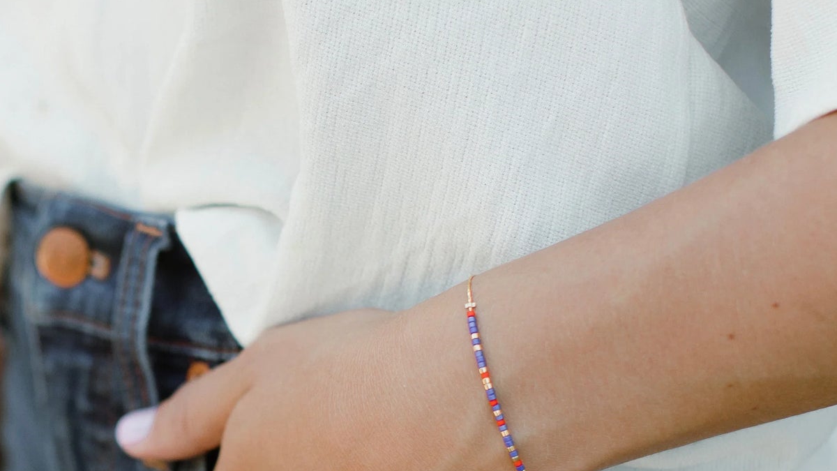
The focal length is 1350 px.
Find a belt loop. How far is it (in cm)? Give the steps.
Position in the image: (136, 311)
Edges: (130, 410), (142, 222)
Apparent span = sqrt((142 - 130)**2 + (410 - 222)**2) = 188 px
True span ~ 5.3 cm
Distance = focal length * true span / apparent span = 1350 * 5.3 / 188 = 38.1 cm
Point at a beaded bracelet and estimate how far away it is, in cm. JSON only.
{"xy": [498, 410], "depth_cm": 31.6}
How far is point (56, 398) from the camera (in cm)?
41.0
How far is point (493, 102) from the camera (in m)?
0.327
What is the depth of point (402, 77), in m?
0.329
